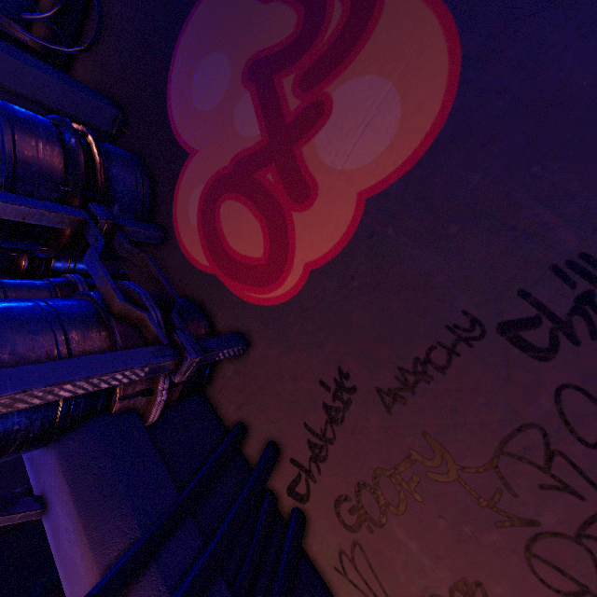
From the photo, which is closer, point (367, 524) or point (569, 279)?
point (569, 279)

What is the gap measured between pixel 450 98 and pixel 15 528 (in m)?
8.05

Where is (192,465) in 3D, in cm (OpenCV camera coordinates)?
(-113, 178, 317)

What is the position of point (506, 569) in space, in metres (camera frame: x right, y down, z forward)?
(1.59, 2.08, 2.29)

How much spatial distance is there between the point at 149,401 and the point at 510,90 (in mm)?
4143

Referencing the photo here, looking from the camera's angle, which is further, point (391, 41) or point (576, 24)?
point (391, 41)

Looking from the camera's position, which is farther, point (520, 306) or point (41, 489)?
point (41, 489)

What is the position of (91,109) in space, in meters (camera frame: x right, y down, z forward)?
(-3.17, -2.90, 4.58)

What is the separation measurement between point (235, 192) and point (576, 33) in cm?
320

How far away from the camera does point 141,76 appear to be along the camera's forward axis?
4695 mm

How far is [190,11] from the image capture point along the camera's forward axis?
409 cm

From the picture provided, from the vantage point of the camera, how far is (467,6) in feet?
7.87

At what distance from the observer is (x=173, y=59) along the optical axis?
14.0 ft

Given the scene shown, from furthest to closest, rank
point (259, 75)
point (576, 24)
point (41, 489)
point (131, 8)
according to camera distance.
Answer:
1. point (131, 8)
2. point (259, 75)
3. point (41, 489)
4. point (576, 24)

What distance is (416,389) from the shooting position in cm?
262

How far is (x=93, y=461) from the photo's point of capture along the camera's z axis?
2.53 m

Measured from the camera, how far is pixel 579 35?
6.74 ft

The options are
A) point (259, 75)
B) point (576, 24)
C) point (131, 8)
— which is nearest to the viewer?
point (576, 24)

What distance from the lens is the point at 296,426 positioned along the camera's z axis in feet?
10.7

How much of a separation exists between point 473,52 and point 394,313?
219 centimetres

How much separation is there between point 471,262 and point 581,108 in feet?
3.97

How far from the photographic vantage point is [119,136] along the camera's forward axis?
5023mm

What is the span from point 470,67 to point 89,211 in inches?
165
